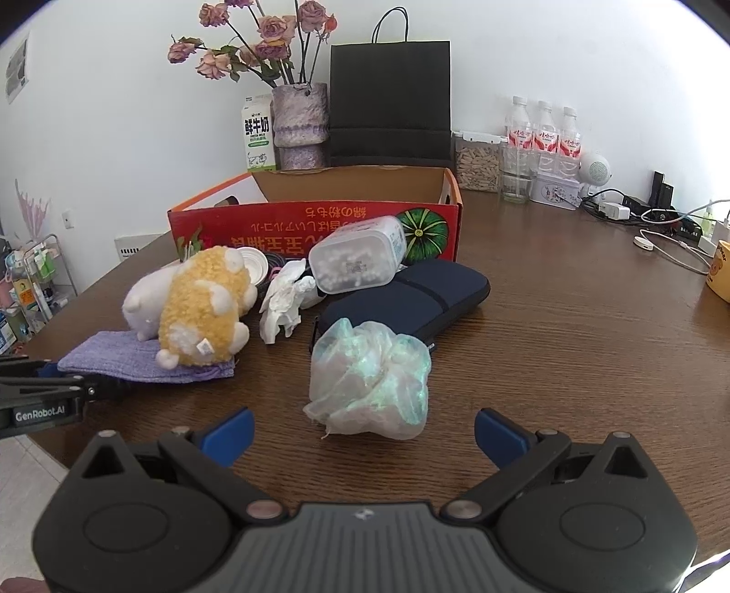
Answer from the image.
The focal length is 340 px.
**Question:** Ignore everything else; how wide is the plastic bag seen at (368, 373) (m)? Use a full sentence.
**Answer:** The span of the plastic bag seen at (368, 373) from edge to edge is 0.056 meters.

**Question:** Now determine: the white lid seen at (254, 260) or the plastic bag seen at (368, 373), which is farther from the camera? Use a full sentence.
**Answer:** Ranking the white lid seen at (254, 260) and the plastic bag seen at (368, 373) by depth, the farther comes out as the white lid.

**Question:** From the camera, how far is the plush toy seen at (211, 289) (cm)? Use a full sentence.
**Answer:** The plush toy seen at (211, 289) has a depth from the camera of 19.9 centimeters.

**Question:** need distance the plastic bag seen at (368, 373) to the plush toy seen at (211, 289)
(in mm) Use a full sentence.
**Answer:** distance from the plastic bag seen at (368, 373) to the plush toy seen at (211, 289) is roughly 120 millimeters

